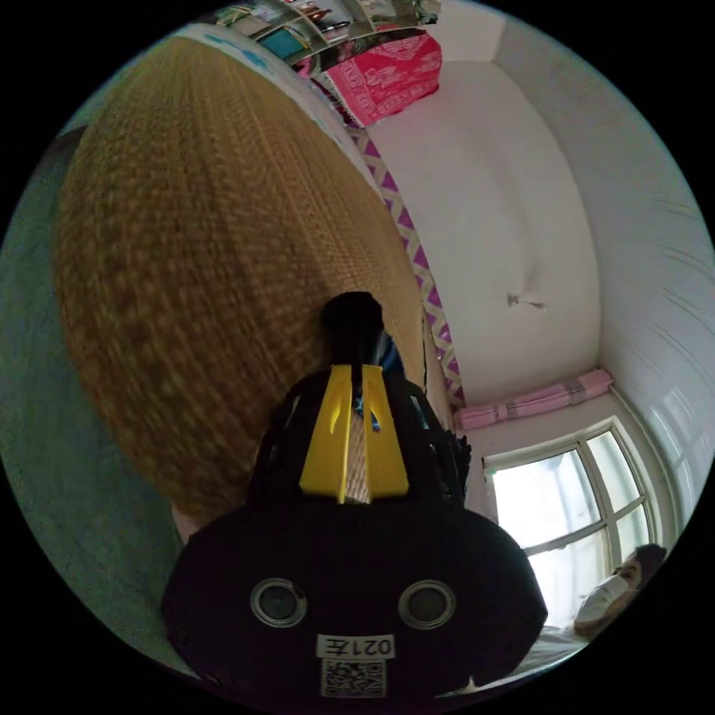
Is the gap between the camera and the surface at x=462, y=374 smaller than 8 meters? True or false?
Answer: True
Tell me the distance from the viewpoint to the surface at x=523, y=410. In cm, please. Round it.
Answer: 258 centimeters
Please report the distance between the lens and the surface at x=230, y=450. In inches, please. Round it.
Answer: 6 inches
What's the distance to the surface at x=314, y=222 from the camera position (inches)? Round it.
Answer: 15 inches
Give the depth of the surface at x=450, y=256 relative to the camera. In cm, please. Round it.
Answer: 229 centimeters
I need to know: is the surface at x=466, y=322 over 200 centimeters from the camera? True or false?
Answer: True
